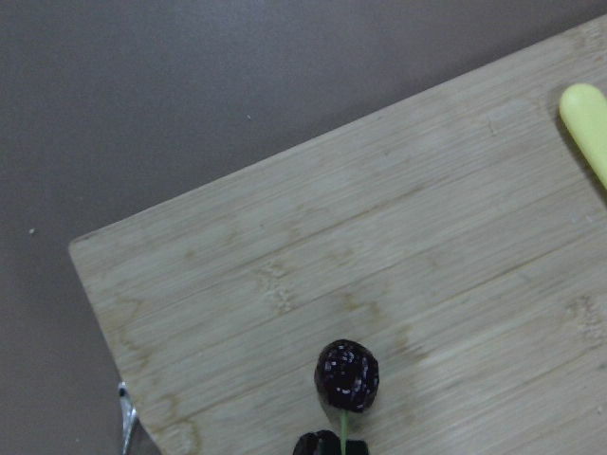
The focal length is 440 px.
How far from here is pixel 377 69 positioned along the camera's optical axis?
0.696 feet

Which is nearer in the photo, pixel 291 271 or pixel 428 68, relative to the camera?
pixel 291 271

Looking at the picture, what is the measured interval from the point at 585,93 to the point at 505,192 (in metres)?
0.057

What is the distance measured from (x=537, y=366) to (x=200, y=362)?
0.473 ft

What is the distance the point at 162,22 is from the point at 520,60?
0.562 ft

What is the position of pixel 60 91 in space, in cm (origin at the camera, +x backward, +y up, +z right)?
(-20.5, 6.3, -11.5)

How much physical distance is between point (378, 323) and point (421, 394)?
3.5 cm

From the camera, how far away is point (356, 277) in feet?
0.627

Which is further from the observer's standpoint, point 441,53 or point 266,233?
point 441,53

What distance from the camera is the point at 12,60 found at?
0.674 feet

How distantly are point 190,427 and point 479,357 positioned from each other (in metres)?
0.126

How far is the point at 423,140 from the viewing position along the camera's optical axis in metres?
0.200

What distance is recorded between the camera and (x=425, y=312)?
7.51 inches

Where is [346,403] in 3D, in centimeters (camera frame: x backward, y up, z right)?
(-16.3, -6.6, 1.6)

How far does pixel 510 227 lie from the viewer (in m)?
0.197

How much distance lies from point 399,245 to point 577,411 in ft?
0.340

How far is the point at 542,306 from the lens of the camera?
0.192 metres

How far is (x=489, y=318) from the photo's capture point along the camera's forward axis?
0.627ft

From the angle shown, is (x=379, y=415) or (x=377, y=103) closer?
(x=379, y=415)

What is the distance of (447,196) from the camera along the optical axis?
0.649ft

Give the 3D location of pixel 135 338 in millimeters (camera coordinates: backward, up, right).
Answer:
(-185, -48, -72)
